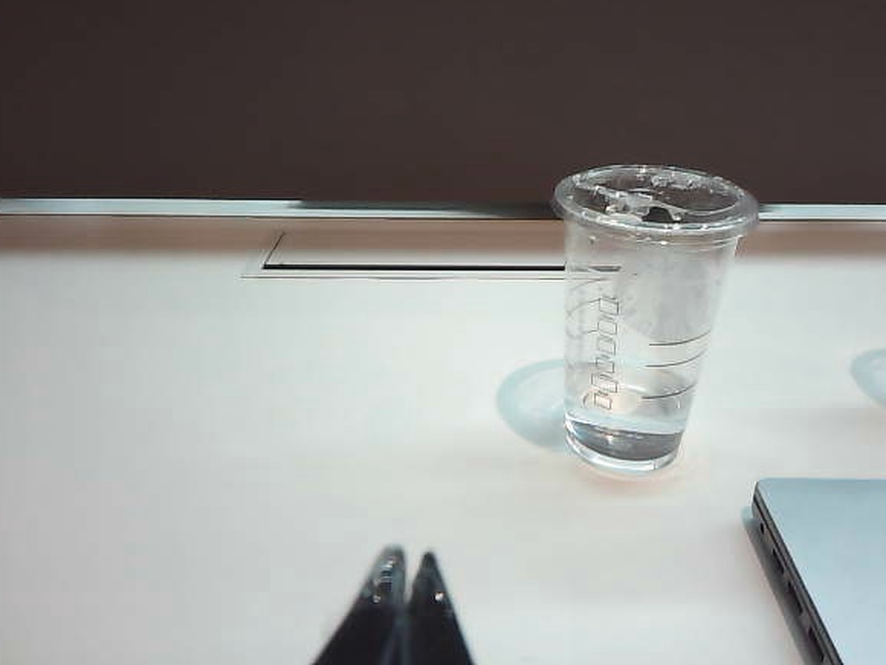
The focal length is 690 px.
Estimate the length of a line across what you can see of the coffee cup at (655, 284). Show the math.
Real size ≈ 16.2 cm
Opposite edges: (655, 165), (655, 468)
Apparent size = 468 - 165 = 303 px
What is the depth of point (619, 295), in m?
0.326
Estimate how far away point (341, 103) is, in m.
0.658
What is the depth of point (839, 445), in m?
0.405
